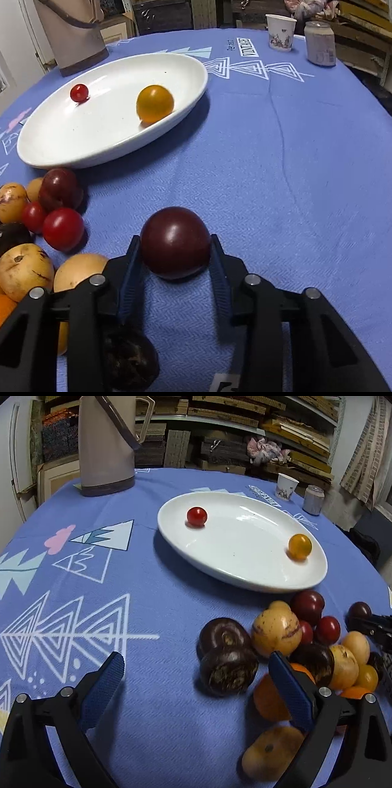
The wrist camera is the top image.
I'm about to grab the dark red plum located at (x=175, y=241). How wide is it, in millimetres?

Around 38 mm

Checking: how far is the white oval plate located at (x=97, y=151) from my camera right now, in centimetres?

Around 14.8 cm

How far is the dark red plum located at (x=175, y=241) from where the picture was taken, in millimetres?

Around 100 mm

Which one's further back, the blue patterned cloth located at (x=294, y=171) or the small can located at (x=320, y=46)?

The small can

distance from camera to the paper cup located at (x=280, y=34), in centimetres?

Around 30.5 cm

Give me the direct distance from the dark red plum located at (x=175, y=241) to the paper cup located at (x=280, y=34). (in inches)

Around 18.8 in

